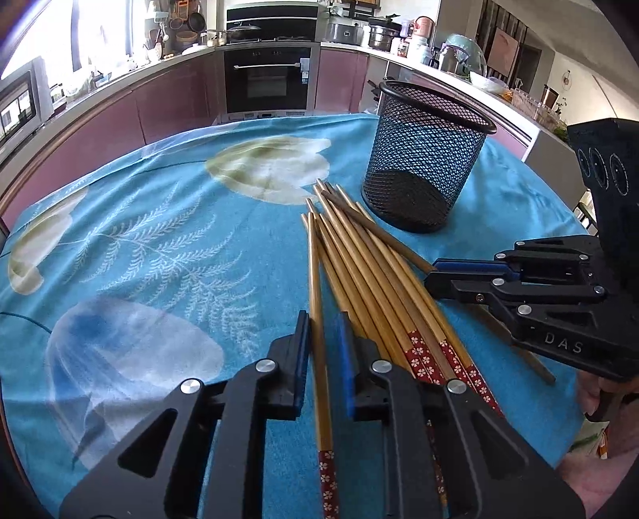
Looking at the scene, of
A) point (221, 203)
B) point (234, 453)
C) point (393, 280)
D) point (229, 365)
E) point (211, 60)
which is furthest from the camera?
point (211, 60)

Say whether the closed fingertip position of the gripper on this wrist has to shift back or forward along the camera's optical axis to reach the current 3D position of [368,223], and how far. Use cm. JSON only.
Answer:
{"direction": "forward", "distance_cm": 4.4}

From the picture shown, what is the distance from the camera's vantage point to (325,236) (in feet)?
0.54

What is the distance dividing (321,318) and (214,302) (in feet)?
0.20

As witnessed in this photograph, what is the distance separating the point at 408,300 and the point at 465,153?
0.336 ft

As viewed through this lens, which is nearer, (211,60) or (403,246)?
(403,246)

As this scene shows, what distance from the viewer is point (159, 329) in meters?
0.11

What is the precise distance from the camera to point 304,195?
198mm

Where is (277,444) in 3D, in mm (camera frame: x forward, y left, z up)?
(88, 21, -87)

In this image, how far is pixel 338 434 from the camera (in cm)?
9.4

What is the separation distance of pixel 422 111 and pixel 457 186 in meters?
0.07

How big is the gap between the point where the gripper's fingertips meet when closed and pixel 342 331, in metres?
0.03

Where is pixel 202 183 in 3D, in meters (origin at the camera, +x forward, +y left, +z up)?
(0.194, 0.107, 0.066)

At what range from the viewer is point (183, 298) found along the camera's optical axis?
5.09 inches

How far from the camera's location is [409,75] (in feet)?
3.30

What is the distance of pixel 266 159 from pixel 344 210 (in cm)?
10.5

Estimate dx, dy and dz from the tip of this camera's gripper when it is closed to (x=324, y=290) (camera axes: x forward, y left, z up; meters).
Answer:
(0.014, -0.001, 0.016)

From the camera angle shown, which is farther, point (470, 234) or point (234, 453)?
point (470, 234)

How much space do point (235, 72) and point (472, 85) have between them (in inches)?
75.48

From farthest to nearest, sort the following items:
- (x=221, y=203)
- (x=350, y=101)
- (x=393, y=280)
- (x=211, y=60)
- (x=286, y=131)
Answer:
(x=350, y=101) → (x=211, y=60) → (x=286, y=131) → (x=221, y=203) → (x=393, y=280)

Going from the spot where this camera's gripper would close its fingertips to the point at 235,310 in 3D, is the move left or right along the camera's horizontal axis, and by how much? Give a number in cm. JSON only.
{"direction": "left", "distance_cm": 4.9}

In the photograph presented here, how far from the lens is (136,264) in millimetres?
138

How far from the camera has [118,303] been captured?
0.384 ft

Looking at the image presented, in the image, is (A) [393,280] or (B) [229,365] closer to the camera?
(B) [229,365]

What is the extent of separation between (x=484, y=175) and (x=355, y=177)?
20.2 centimetres

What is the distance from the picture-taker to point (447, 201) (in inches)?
6.57

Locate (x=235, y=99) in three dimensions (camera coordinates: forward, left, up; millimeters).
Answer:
(1832, 799, 1470)
